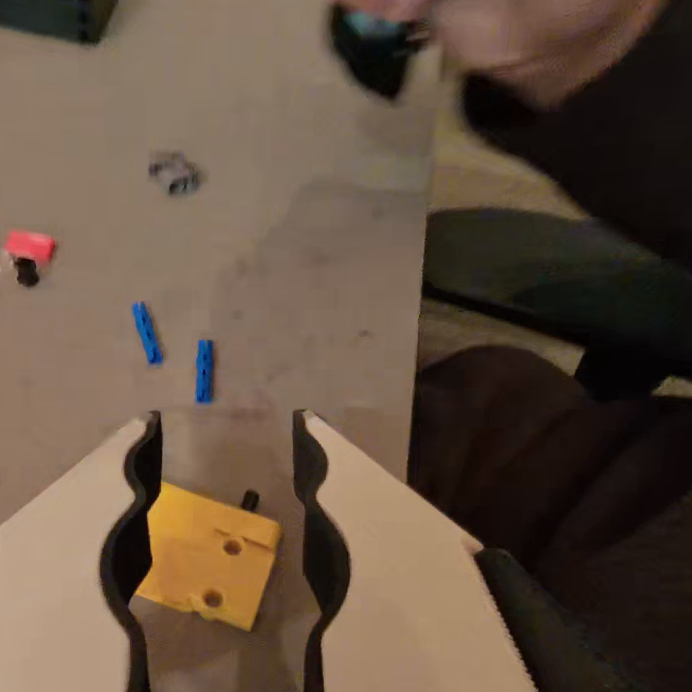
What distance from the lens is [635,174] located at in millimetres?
302

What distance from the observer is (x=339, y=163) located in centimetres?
30.7

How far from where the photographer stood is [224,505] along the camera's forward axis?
178 millimetres

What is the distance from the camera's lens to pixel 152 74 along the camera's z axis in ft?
1.04

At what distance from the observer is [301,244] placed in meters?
0.27

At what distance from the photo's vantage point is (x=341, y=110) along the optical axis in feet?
1.09

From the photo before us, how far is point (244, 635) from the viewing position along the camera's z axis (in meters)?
0.16

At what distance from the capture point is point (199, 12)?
36.1 cm
